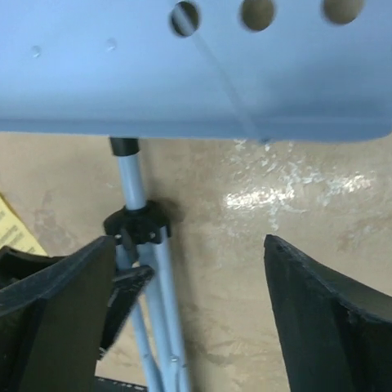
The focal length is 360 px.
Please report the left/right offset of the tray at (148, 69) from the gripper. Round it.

Around 0.03 metres to the left.

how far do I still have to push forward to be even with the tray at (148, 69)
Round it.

Estimated 0.15 metres.

